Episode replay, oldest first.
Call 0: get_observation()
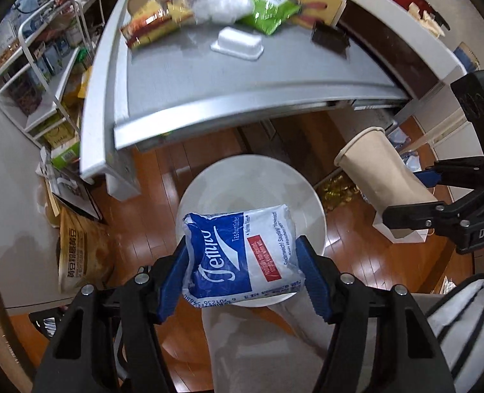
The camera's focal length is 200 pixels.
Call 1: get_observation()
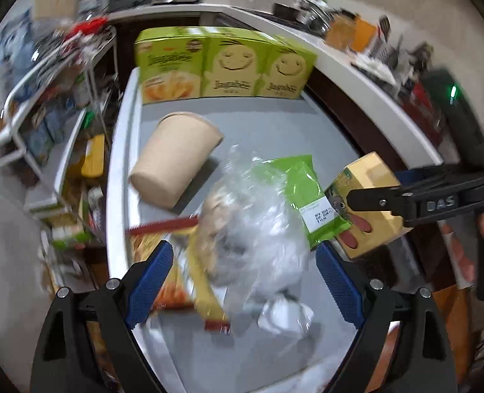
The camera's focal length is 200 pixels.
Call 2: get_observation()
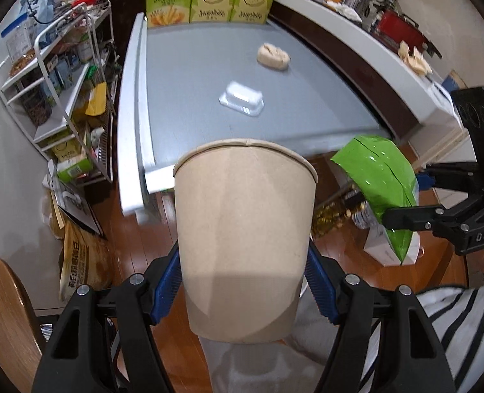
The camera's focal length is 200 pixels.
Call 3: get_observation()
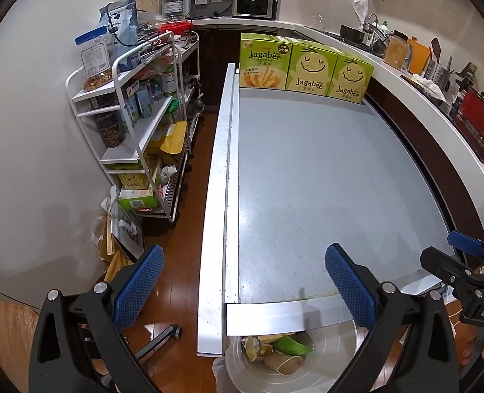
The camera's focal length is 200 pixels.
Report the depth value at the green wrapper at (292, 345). Estimated at 15 inches.
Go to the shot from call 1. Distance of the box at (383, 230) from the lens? Maybe 6 inches.
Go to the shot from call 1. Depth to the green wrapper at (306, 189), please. The camera is 7 inches from the green wrapper at (306, 189).
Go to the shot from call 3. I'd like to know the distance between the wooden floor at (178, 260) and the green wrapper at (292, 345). Close to 25 inches.
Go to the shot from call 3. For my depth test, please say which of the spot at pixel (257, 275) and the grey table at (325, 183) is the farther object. It's the grey table at (325, 183).
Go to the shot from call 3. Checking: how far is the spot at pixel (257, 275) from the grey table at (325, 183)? It's about 6 inches.
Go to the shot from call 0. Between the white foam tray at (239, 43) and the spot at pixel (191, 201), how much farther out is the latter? 8 inches behind.
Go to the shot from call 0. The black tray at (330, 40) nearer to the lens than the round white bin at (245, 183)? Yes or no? Yes.
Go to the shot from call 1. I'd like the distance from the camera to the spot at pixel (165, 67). Approximately 9 inches.
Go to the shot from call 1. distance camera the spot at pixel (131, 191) Estimated at 7 inches.
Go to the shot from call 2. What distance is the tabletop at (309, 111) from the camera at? Around 9 inches.
